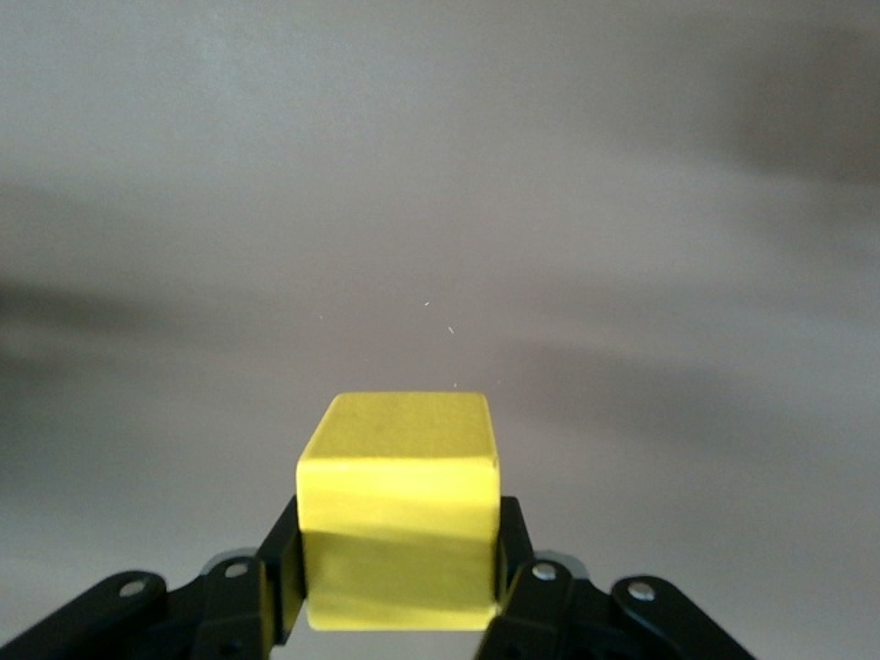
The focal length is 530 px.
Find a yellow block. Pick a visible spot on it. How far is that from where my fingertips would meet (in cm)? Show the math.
Where the fingertips would meet: pixel (408, 525), depth ≈ 16.4 cm
Yellow block: pixel (399, 477), depth ≈ 12.9 cm
Forward = object depth - fingertip depth = 12.9 - 16.4 = -3.5 cm
Right of the fingertips ≈ 0.0 cm
Down from the fingertips ≈ -2.4 cm
Total distance = √(forward² + right² + down²) = √((-3.5)² + 0.0² + (-2.4)²) = 4.2 cm
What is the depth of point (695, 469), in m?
0.474
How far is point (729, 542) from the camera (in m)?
0.494
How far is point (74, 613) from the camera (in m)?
0.101
